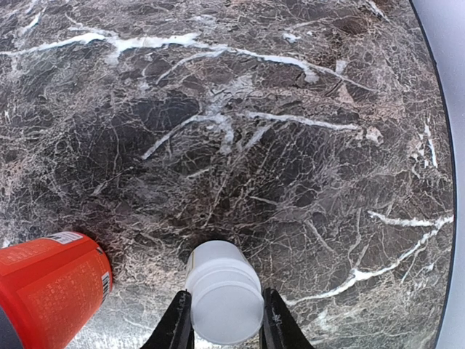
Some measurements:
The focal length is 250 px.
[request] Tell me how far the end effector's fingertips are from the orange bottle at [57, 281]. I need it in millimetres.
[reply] That's about 71 millimetres.
